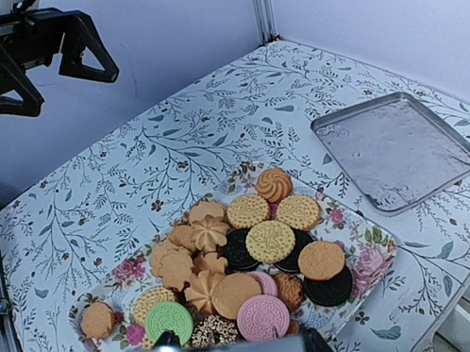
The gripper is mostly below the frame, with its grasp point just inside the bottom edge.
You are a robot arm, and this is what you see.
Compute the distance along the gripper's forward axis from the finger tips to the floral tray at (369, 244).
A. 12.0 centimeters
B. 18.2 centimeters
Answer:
B
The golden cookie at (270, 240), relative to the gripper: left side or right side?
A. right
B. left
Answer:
A
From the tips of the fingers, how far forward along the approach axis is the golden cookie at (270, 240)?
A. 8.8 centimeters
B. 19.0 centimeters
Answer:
B
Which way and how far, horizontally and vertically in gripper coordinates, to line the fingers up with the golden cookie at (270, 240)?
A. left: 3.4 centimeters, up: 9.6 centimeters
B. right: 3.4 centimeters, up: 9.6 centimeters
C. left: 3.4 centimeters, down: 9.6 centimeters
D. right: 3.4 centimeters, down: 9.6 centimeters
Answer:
D
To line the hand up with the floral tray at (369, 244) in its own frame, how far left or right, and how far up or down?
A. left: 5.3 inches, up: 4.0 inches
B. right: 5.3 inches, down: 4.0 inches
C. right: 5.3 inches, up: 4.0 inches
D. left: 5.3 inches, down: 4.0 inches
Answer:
B
